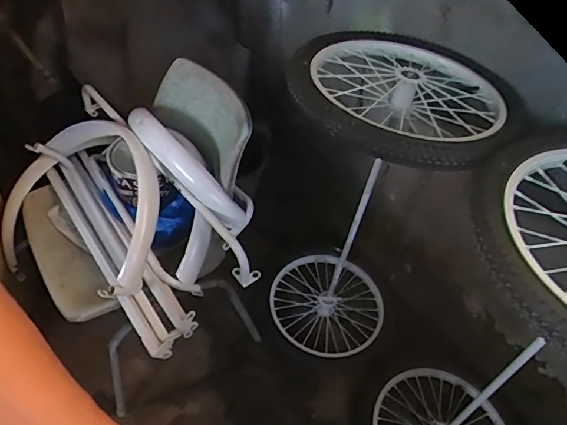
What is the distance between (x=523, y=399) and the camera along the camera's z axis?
1160 mm

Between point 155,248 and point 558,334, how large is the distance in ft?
2.75

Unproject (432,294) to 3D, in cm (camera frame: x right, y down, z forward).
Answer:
(43.1, 23.5, 132.7)

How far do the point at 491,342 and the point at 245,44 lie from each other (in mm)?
1229

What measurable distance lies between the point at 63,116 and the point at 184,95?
2.584 feet

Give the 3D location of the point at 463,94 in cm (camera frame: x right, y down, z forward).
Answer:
(33.1, -21.7, 84.6)

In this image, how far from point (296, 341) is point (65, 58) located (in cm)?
121.4

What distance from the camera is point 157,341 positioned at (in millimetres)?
924

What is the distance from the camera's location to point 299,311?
4.805ft

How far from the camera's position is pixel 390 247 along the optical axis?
1434 millimetres

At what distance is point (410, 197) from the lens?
1.30 m

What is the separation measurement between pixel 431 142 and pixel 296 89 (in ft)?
0.80

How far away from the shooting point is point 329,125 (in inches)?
28.26

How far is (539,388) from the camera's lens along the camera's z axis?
44.47 inches

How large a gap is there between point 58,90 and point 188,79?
780 millimetres

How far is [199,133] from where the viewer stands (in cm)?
111.1

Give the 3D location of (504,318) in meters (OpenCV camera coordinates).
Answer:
(0.561, 0.270, 1.170)

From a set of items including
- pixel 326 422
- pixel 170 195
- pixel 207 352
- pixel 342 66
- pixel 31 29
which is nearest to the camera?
pixel 342 66

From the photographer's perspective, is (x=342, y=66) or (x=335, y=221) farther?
(x=335, y=221)

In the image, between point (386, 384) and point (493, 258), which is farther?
point (386, 384)

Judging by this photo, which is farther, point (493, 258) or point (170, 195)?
point (170, 195)

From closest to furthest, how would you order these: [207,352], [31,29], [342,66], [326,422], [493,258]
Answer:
[493,258] → [342,66] → [326,422] → [207,352] → [31,29]

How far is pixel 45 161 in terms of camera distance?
4.037 feet
